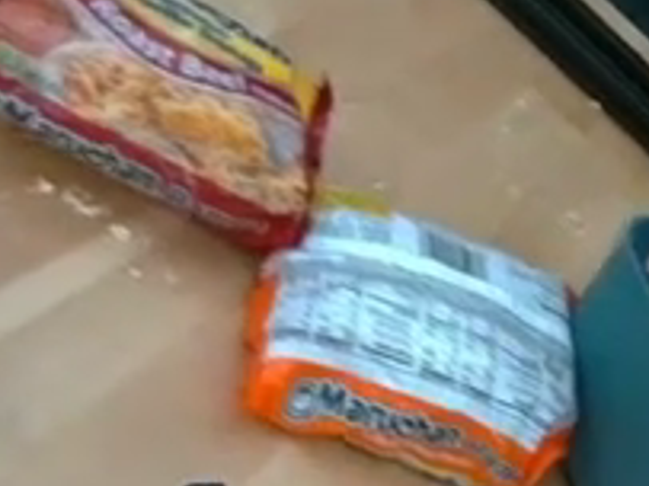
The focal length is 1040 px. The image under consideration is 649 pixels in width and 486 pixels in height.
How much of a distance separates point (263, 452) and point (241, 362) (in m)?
0.035

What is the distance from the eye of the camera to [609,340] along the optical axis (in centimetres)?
38.8

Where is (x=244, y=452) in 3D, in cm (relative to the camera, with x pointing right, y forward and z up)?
(-2.5, 33.0, -6.8)

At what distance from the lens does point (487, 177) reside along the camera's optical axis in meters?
0.537

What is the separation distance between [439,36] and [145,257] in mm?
308

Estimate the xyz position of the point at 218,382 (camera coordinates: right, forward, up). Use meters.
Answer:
(-0.035, 0.344, -0.047)

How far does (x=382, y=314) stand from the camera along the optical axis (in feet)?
1.154

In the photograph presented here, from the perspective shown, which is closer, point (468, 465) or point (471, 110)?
point (468, 465)

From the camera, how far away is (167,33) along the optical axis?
15.41 inches

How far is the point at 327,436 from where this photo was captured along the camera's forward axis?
0.353 m

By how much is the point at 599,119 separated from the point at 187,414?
429mm

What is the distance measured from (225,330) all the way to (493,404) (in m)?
0.096

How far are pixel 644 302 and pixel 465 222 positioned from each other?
0.136 m

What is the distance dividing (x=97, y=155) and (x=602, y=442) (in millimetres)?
214

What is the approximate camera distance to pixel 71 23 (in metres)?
0.370

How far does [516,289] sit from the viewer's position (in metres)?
0.397

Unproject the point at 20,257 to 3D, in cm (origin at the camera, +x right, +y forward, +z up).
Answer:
(-9.6, 33.4, -0.5)

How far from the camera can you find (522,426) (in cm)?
35.3

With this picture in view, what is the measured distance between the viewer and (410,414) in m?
0.339
